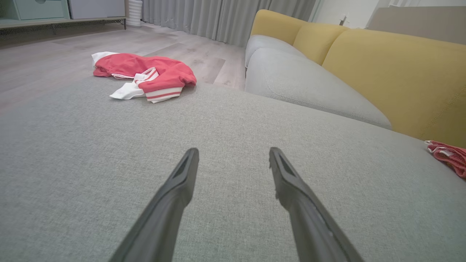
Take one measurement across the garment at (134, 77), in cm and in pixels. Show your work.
True size: about 22.1 cm
Endpoints: (93, 73), (195, 83)
Apparent size = sqrt((195 - 93)^2 + (83 - 73)^2) = 102 px
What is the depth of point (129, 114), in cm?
26.4
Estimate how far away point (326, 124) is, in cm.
38.8
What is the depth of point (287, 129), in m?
0.324
